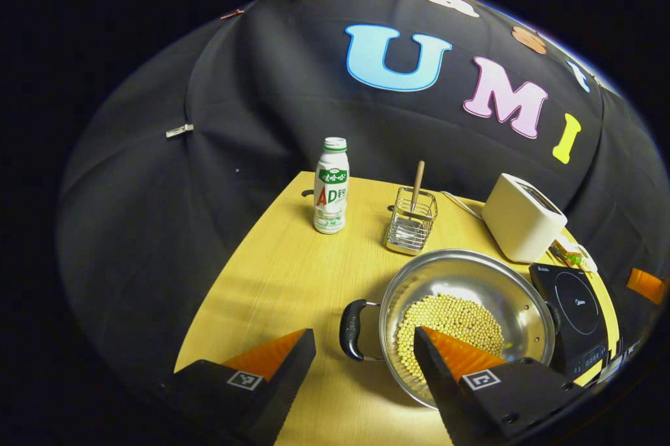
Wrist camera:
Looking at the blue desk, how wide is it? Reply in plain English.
I'd need a view that shows the blue desk, and this one doesn't.
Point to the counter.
(287, 272)
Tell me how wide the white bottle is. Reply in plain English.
Probably around 57mm.
